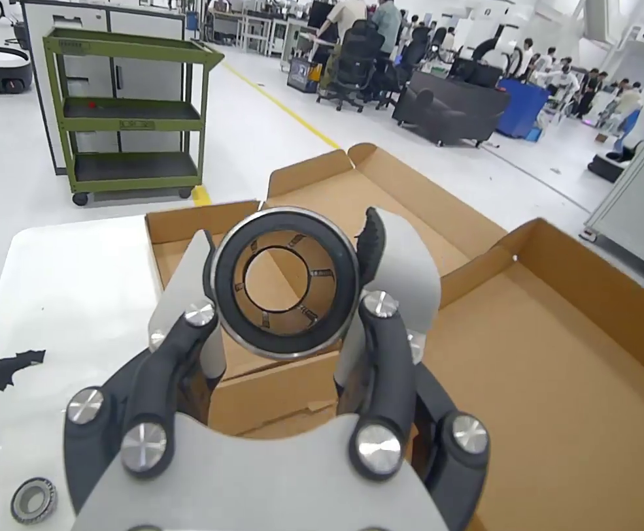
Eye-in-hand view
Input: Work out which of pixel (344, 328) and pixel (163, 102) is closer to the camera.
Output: Pixel (344, 328).
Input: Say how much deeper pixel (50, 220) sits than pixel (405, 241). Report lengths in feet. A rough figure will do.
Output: 4 ft.
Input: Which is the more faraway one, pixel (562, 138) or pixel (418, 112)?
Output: Pixel (562, 138).
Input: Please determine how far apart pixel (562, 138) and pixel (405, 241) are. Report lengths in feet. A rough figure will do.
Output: 20 ft.
